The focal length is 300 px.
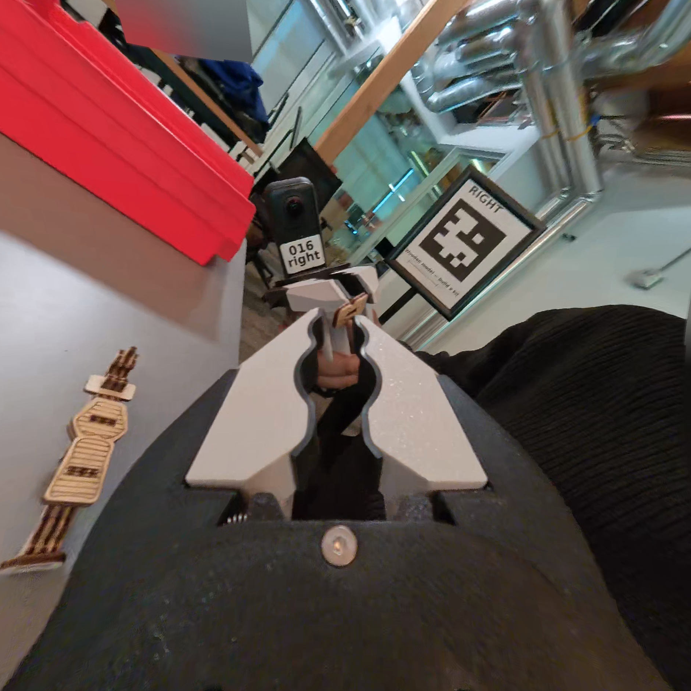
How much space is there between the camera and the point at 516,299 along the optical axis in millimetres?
2770

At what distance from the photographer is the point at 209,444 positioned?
7.2 centimetres

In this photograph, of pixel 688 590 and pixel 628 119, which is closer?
pixel 688 590

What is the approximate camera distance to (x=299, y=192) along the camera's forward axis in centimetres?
26.1

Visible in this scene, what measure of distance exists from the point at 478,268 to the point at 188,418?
0.807 meters

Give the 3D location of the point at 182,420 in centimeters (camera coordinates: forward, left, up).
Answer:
(7.8, 4.3, -2.0)

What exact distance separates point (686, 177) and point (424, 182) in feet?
7.452

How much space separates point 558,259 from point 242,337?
109.61 inches

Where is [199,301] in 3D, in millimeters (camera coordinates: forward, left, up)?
(315, 156, 47)

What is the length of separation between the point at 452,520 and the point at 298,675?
3.5 cm

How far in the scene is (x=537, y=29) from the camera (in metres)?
1.810

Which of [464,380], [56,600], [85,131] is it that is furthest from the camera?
[464,380]

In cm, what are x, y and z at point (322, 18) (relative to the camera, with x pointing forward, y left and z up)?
(450.9, 36.3, 501.9)

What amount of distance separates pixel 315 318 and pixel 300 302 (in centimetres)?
7.0

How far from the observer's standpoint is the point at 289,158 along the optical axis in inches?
87.97

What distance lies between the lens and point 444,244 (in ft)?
2.533

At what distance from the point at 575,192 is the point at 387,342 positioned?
3.513 m

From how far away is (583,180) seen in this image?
8.049ft

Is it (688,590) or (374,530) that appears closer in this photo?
(374,530)

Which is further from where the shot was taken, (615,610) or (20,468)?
(20,468)

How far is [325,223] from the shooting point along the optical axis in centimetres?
228.9

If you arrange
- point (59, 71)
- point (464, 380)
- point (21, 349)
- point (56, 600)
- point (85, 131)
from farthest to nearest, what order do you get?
point (464, 380) > point (85, 131) > point (59, 71) > point (21, 349) > point (56, 600)

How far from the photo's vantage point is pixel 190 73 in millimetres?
1224
